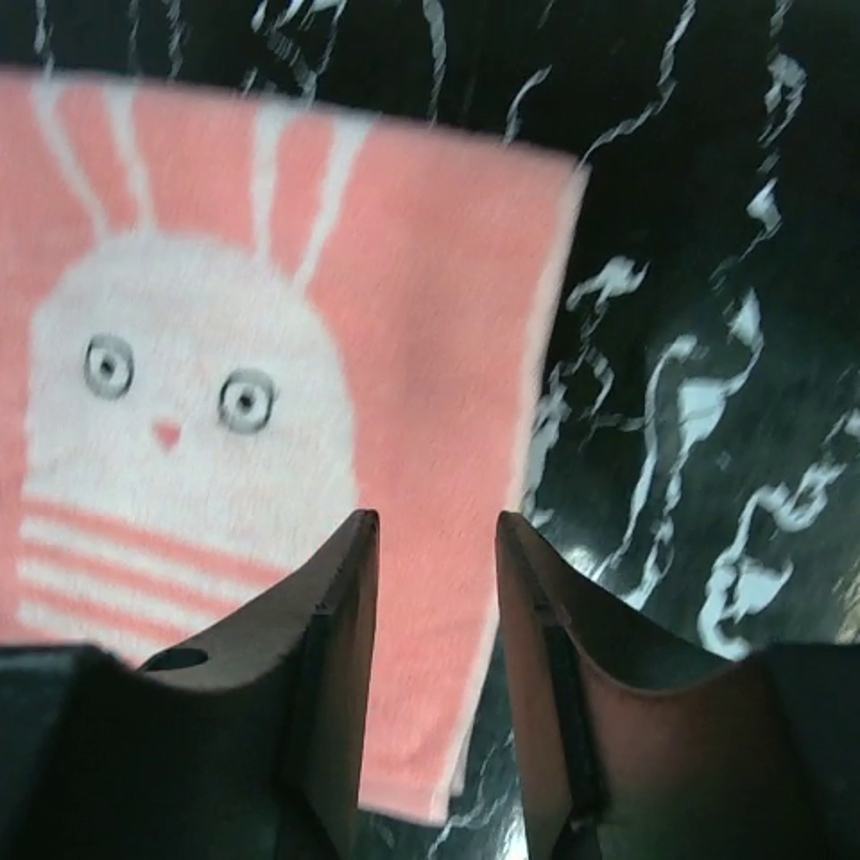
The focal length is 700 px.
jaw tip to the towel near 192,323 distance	13cm
